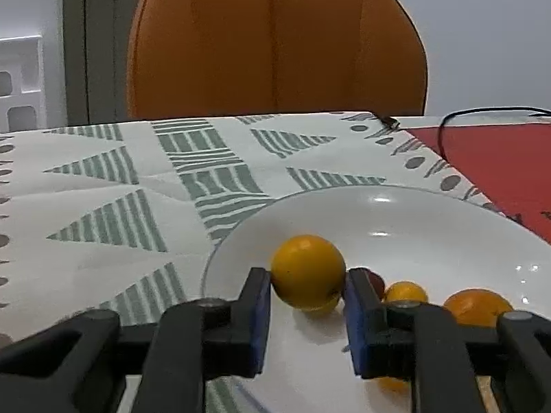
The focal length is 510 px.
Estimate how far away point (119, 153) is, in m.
0.401
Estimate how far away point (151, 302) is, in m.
0.258
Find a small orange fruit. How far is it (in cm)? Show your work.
Location: (309, 266)
Edges: (298, 308), (316, 236)
Apparent size = √((316 − 298)² + (308 − 236)²) = 74 px
Real size ≈ 2.3 cm
Distance = focal length × real size / apparent size = 510 × 2.3 / 74 = 15.9 cm
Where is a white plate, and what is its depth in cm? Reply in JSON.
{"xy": [446, 245], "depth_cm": 30.6}
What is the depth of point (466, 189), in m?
0.377
